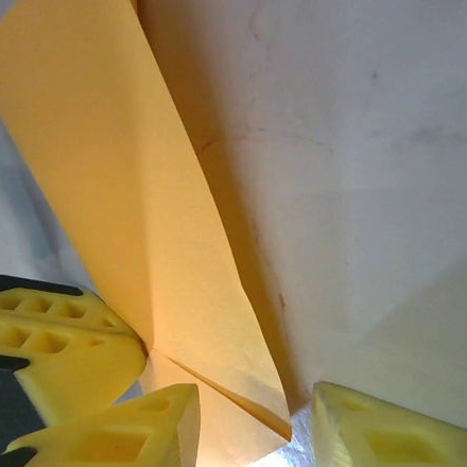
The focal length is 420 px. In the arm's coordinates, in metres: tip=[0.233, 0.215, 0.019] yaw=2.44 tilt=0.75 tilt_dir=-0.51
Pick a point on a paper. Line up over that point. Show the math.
Paper: pixel (157, 235)
Spot straight below the gripper: (280, 381)
Gap right in the image ≈ -0.041 m
Gap up in the image ≈ 0.025 m
Image right, in the arm's axes = (cos(yaw), sin(yaw)) = (cos(2.44), sin(2.44)) = (-0.764, 0.645)
Image up, in the arm's axes = (-sin(yaw), cos(yaw)) = (-0.645, -0.764)
Move = gap right * image right + gap up * image up = -0.041 * (-0.764, 0.645) + 0.025 * (-0.645, -0.764) = (0.015, -0.046) m
Goal = tip + move = (0.233, 0.215) + (0.015, -0.046) = (0.248, 0.169) m
Length of the move = sqrt(0.015^2 + (-0.046)^2) = 0.048 m
Already lined up (within 0.02 m)? 0.048 >= 0.02, so no
